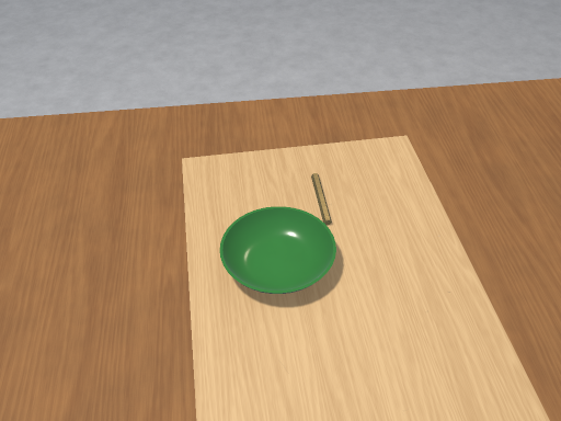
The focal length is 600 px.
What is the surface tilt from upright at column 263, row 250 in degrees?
90 deg.
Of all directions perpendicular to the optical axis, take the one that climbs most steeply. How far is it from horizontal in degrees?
46 deg.
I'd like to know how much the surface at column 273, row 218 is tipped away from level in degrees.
49 deg.
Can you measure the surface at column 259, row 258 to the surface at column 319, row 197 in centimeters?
10.9 cm.
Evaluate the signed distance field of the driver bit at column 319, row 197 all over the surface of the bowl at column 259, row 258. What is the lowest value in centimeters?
2.3 cm.
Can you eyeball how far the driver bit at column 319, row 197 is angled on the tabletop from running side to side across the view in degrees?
82 deg.
